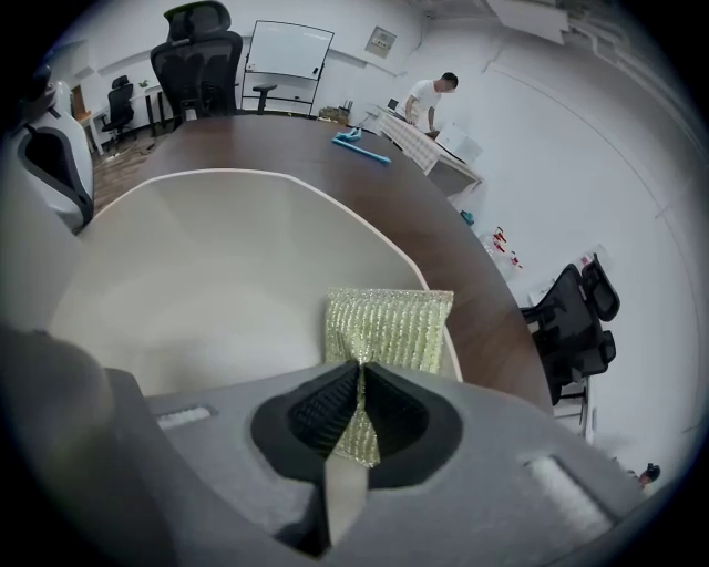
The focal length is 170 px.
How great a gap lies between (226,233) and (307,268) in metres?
0.082

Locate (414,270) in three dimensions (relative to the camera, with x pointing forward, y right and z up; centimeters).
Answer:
(11.4, 4.0, 0.6)

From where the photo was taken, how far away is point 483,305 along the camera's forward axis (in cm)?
28.7

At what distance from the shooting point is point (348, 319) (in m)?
0.122

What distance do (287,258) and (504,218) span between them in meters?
2.495

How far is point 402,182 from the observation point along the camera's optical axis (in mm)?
414

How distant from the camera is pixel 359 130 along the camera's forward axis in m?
0.527

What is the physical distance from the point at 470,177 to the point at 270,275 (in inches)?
98.64

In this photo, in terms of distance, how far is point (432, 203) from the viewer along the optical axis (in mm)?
416

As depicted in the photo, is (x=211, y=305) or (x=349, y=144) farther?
(x=349, y=144)

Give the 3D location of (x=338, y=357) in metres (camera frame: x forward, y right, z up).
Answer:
(0.120, -0.014, -0.059)

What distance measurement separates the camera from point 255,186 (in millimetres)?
113

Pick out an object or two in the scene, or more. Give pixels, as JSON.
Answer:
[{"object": "pale pan", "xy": [198, 277]}]

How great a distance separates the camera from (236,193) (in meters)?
0.111

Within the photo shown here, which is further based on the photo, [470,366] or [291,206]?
[470,366]

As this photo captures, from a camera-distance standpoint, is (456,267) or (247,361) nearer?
(247,361)

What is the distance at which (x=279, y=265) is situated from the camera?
0.493 ft

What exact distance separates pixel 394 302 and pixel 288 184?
12.4 cm
